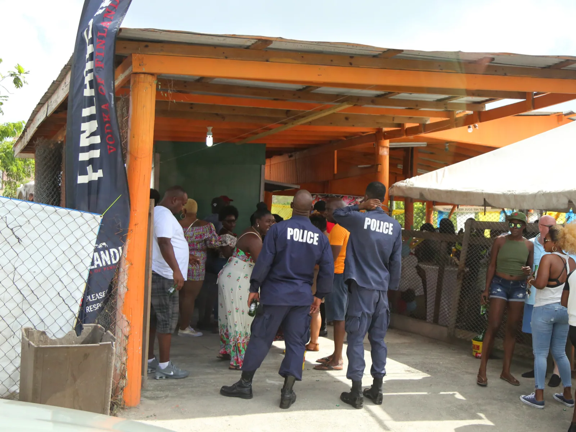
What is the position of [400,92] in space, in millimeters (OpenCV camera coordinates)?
(1397, -1531, 6934)

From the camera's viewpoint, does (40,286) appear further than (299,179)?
No

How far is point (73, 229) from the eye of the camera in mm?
4461

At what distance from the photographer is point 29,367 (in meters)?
3.80

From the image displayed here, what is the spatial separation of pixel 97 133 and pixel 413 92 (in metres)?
3.85

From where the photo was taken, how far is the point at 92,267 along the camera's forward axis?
15.1 feet

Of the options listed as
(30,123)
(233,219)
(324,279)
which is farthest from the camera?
(30,123)

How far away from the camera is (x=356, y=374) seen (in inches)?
203

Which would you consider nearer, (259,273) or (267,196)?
(259,273)

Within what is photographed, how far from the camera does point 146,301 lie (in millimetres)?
5266

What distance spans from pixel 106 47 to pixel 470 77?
376 cm

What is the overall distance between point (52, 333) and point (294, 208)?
2.32 metres

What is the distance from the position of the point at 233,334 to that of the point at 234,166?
6333mm

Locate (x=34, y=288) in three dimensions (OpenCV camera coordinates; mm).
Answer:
(-1997, 570, 4391)

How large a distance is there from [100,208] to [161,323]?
1.47 meters

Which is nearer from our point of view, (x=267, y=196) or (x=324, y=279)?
(x=324, y=279)

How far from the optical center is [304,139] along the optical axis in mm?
12234

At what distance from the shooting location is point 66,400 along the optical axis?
12.7ft

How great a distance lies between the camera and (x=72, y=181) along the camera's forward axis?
4.64 m

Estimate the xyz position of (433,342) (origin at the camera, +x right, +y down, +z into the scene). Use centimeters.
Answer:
(212, 184, 811)

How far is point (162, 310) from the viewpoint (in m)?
5.55

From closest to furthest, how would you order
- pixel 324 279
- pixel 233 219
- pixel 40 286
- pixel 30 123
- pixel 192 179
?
pixel 40 286 → pixel 324 279 → pixel 233 219 → pixel 30 123 → pixel 192 179

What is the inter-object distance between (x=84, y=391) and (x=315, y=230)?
7.73 feet
